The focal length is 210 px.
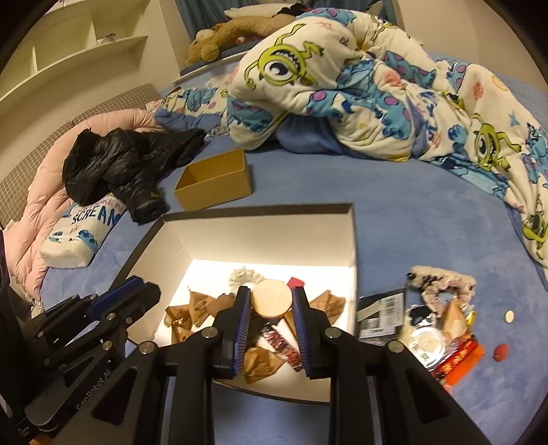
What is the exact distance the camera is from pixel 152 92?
3.862ft

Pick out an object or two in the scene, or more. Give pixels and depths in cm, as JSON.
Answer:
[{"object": "brown packets", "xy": [192, 308], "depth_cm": 28.5}, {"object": "blue bedspread", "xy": [428, 233], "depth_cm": 30.2}, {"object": "pale round disc", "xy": [272, 299], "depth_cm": 12.0}]

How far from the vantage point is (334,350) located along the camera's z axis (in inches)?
2.68

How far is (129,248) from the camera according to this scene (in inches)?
19.83

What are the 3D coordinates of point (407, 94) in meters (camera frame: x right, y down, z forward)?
(0.396, -0.408, 0.403)

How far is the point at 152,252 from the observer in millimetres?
309

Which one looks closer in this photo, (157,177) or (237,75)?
(237,75)

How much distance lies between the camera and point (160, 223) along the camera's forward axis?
0.33 meters

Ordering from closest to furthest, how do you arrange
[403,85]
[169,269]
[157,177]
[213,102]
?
[169,269], [403,85], [157,177], [213,102]

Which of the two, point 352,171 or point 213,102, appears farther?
point 213,102

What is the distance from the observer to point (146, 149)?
0.88 metres

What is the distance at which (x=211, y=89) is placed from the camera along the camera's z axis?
3.574ft

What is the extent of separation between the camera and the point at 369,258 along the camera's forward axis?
1.009 ft

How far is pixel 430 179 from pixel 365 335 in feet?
1.44

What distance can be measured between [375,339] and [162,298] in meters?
0.33

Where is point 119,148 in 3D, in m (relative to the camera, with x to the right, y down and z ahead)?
(-0.560, -0.324, 0.580)

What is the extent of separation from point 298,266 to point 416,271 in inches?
7.12

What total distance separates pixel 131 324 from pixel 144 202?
0.53 m
